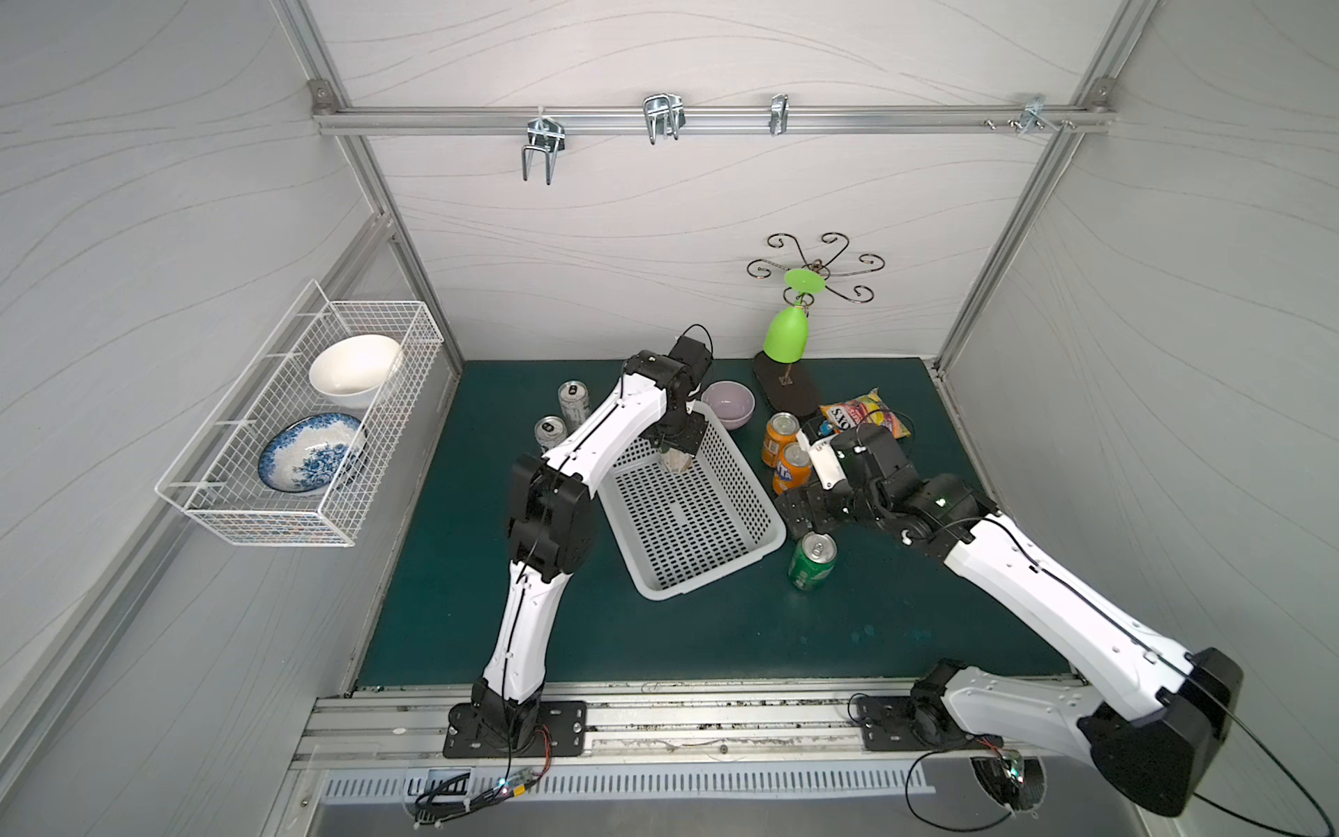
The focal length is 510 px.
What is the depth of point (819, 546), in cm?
82.3
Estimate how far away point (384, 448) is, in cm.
66.5
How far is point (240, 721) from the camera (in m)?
0.640
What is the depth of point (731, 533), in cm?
95.3
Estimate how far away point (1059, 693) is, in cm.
52.5
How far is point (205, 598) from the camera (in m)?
0.591
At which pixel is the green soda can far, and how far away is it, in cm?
(813, 559), 81.2 cm
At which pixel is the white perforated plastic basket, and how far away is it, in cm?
(685, 522), 96.7 cm
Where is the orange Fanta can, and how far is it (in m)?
(782, 427), 0.990 m
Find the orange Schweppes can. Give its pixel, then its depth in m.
(791, 473), 0.938 m
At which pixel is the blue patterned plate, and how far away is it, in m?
(305, 455), 0.661 m
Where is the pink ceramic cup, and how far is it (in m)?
(734, 403), 1.130 m
